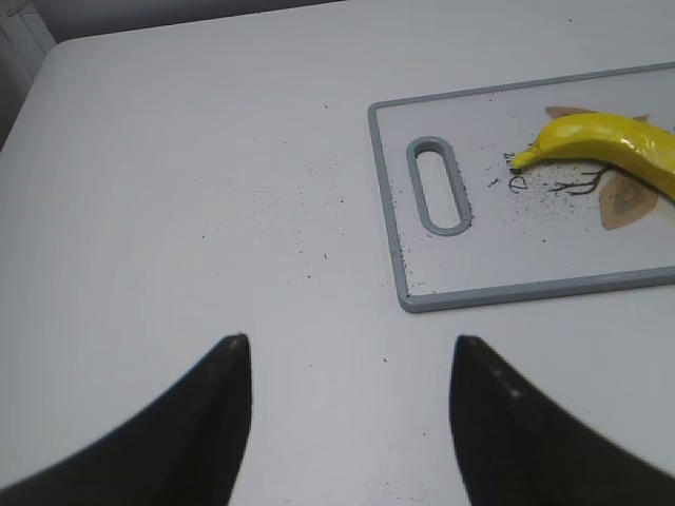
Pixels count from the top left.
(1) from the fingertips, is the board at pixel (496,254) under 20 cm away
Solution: No.
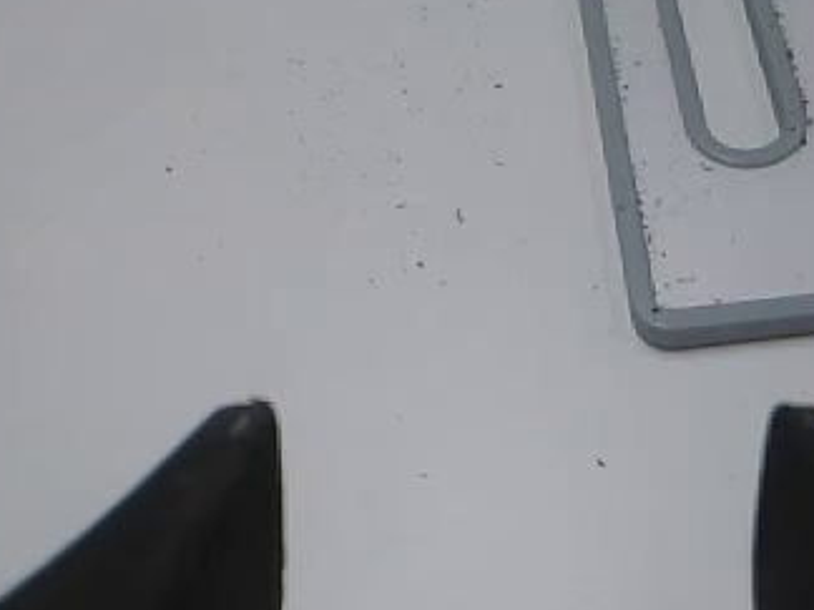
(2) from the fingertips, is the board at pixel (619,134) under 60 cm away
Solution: Yes.
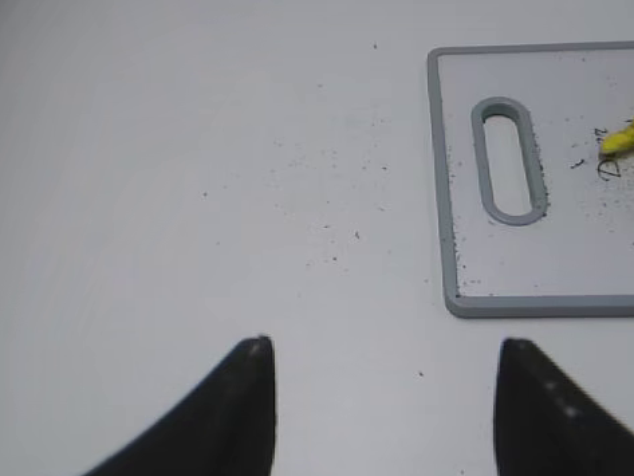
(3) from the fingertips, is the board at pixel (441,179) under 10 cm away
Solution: No.
